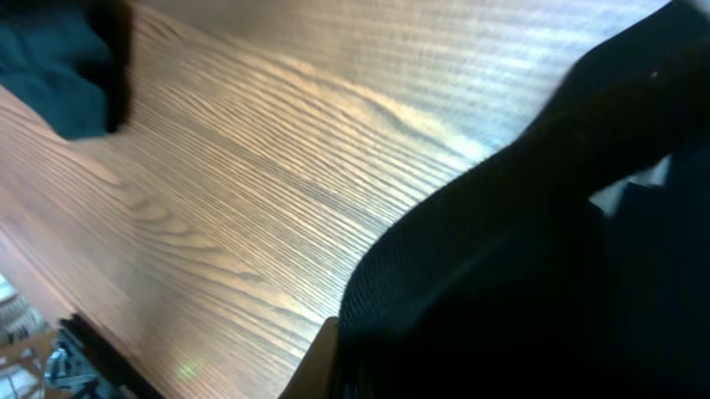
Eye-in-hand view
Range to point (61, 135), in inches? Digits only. 14.4
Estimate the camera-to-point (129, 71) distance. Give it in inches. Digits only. 13.2
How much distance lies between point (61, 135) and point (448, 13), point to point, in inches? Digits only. 14.7
